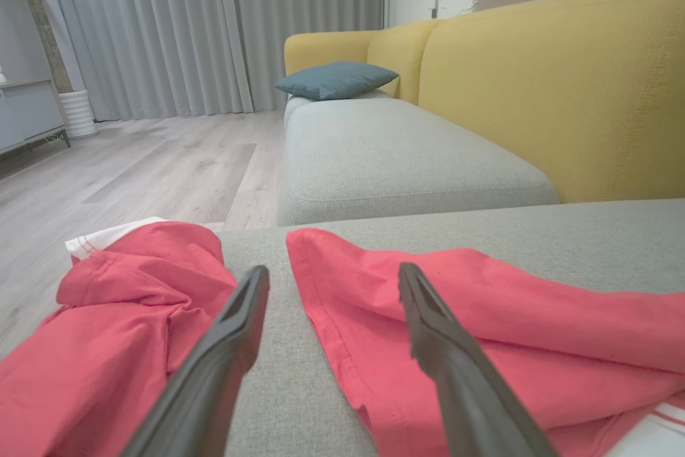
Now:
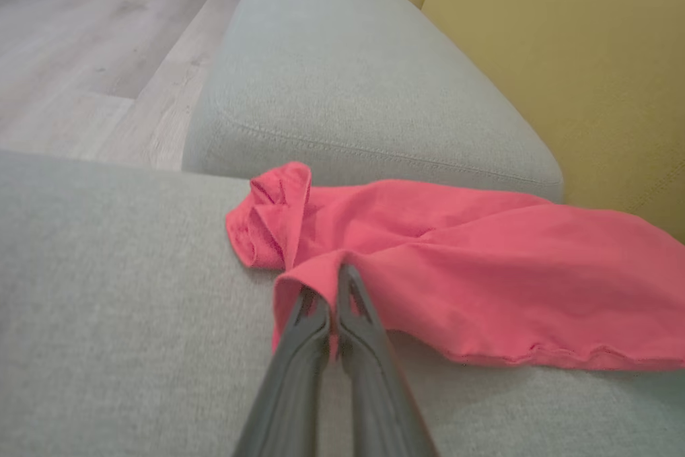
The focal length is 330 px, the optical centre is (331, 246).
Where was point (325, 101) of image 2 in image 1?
[359, 175]
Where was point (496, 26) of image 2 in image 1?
[472, 98]
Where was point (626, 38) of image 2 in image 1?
[556, 77]
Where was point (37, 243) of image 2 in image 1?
[245, 249]
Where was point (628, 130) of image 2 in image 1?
[581, 133]
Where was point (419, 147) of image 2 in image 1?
[428, 186]
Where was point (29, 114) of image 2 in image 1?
hidden
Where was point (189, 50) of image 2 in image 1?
[252, 181]
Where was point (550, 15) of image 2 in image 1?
[505, 79]
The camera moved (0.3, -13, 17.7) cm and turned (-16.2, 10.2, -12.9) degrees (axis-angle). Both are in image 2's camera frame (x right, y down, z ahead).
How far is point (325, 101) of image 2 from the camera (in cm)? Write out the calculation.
Same point in image 1: (359, 175)
Lens distortion: small
Without the rotation = (359, 175) rotated by (16.2, -10.2, 12.9) degrees = (328, 72)
Shift in y = 72 − 101 = -29 px
Pixels from centre = 72 − 246 = -174 px
Depth = (focal length × move down − pixels from centre × move ahead) / shift = (330 × (-13) − (-174) × 17.7) / (-29) = (-4290 − (-3079.8)) / (-29) = -1210.2 / (-29) = 41.7 cm
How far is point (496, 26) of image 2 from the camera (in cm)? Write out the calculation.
Same point in image 1: (472, 98)
Lens distortion: too large to triangulate
Depth ≈ 76.5 cm
